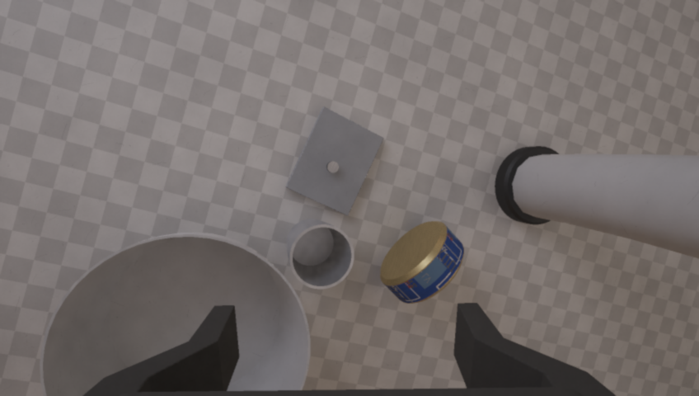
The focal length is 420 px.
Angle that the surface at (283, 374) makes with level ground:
81°
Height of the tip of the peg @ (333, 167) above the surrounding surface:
6 millimeters
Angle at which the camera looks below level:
75°
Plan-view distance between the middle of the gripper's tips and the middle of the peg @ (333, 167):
77 millimeters
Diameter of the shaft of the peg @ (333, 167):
11 millimeters
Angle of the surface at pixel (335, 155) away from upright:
90°
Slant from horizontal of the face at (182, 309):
0°
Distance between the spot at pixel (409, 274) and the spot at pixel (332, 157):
139 millimeters
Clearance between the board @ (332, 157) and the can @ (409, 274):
61 millimeters
